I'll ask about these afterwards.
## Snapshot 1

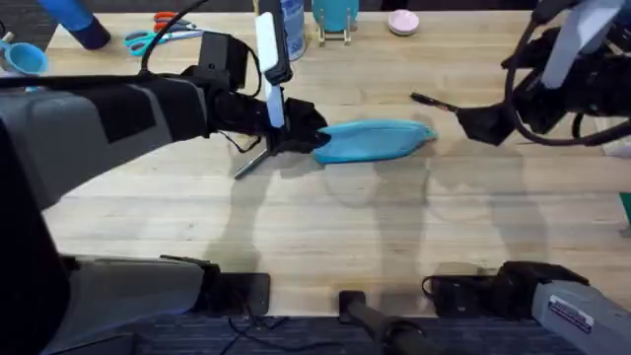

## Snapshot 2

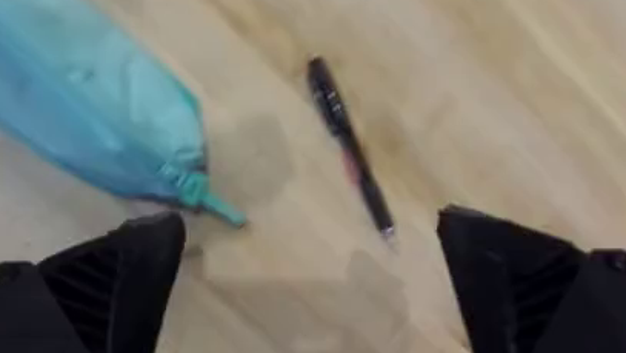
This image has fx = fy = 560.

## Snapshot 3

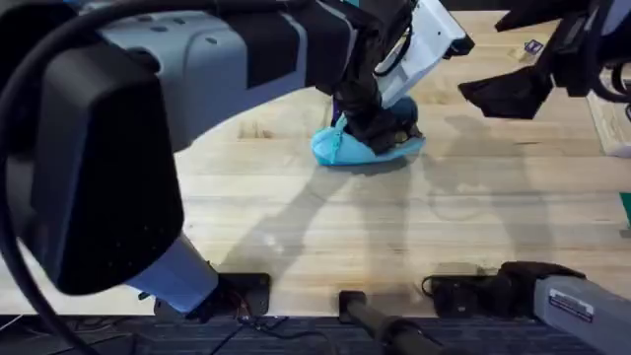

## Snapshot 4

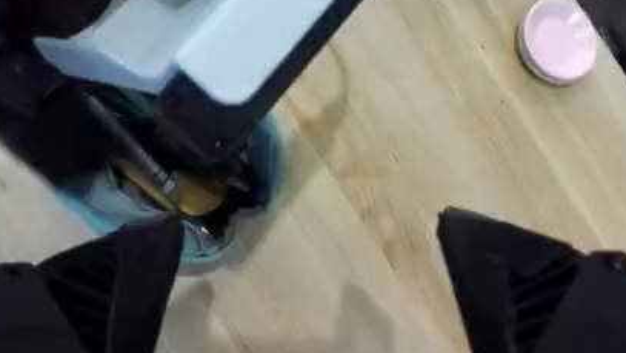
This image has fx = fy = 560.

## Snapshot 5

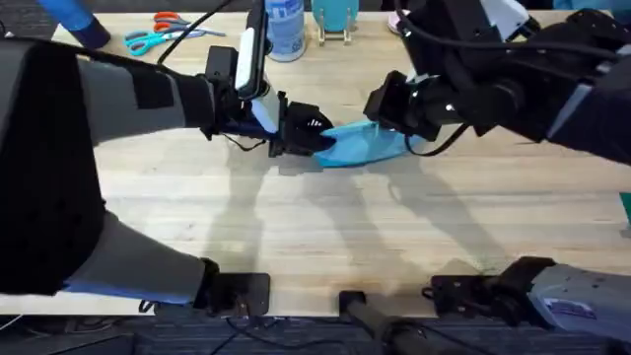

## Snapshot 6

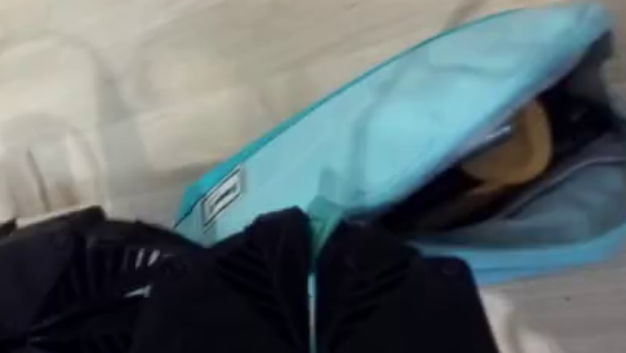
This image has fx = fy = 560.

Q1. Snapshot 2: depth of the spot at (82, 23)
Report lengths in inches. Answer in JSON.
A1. {"result_in": 11.2}

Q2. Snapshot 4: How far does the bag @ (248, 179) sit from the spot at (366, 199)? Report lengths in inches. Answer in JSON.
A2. {"result_in": 4.5}

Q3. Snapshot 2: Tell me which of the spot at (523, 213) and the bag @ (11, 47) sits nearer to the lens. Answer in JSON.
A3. {"result": "bag @ (11, 47)"}

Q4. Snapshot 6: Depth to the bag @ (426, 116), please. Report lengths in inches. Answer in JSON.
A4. {"result_in": 8.5}

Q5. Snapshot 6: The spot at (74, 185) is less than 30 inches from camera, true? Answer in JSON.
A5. {"result": true}

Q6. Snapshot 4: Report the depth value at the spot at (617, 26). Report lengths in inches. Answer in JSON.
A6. {"result_in": 65.7}

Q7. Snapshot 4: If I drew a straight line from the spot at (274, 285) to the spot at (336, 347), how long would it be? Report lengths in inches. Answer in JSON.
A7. {"result_in": 2.7}

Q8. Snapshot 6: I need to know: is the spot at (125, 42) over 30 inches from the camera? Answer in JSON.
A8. {"result": false}

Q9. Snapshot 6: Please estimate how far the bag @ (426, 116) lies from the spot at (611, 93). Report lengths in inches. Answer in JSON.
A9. {"result_in": 3.6}

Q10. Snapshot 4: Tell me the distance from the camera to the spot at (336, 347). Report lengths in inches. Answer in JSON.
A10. {"result_in": 17.2}

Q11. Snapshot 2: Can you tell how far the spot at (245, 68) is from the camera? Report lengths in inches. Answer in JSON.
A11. {"result_in": 14.9}

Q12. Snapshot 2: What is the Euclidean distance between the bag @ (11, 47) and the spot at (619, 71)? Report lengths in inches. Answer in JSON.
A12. {"result_in": 17.8}

